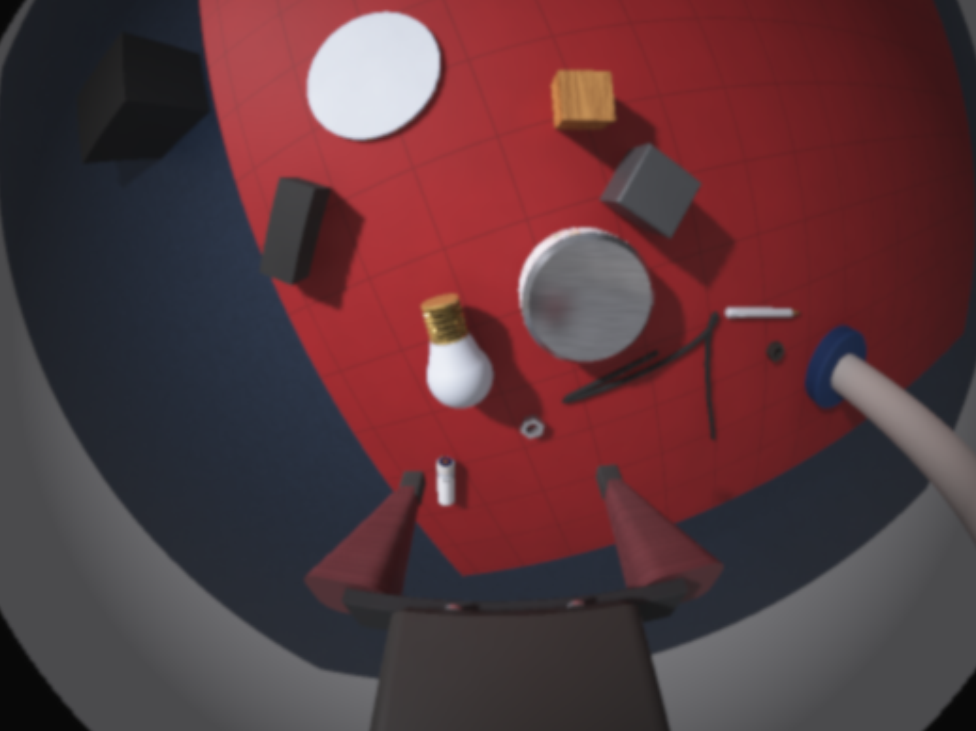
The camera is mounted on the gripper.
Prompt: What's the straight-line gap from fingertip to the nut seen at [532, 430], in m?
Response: 0.136

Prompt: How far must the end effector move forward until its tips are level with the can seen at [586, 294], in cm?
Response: 8.6

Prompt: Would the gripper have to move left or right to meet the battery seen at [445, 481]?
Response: left

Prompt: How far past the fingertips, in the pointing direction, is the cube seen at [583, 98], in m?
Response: 0.088

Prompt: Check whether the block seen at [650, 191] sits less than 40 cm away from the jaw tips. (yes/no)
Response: Yes.

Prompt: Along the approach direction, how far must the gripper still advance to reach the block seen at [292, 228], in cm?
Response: 9.4

